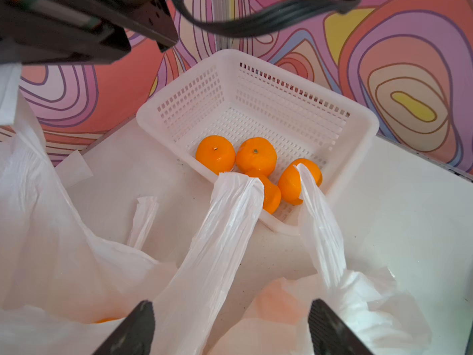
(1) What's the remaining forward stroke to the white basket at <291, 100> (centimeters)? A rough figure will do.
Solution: roughly 41 cm
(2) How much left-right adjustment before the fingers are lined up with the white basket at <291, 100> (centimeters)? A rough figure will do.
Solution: 12 cm right
